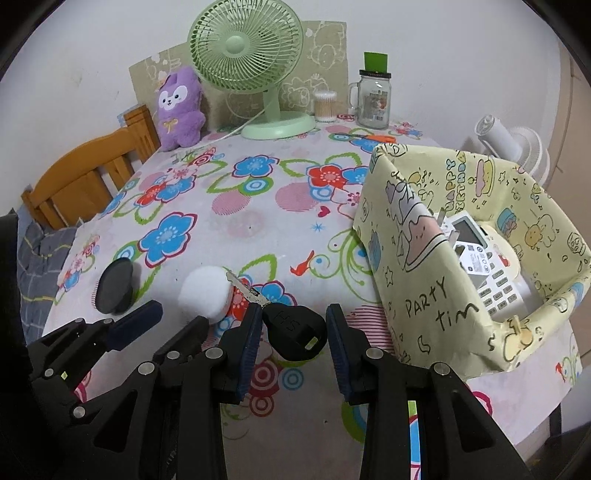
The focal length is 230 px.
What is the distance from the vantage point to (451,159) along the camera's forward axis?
0.146m

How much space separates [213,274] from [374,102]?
1.534 ft

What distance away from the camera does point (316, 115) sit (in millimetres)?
483

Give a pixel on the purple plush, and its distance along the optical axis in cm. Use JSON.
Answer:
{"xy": [181, 107], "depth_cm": 40.6}

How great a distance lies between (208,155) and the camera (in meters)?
0.409

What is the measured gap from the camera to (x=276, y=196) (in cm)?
27.7

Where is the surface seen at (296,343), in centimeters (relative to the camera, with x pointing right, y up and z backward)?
(0.1, -4.5, -10.8)

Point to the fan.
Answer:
(246, 48)

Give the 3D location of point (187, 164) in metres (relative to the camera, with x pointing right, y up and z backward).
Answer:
(-0.210, 0.176, -0.392)

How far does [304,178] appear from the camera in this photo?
302mm

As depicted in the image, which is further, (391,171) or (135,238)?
(135,238)

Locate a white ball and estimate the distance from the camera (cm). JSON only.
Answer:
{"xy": [203, 294], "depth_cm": 16.7}

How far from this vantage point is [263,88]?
33.7 cm

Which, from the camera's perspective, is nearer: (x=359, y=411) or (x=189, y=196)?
(x=359, y=411)

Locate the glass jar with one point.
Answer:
(373,102)

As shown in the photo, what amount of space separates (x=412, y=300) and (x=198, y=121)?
0.559 m

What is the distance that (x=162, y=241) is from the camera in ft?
0.802

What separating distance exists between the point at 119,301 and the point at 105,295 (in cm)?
3.5

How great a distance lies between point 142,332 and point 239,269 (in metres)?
0.105

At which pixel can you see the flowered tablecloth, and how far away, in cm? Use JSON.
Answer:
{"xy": [236, 207], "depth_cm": 27.0}

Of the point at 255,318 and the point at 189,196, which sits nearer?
the point at 255,318

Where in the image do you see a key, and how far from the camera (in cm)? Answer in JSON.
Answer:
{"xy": [296, 329], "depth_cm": 11.3}

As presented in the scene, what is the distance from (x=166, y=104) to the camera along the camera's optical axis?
0.398 m
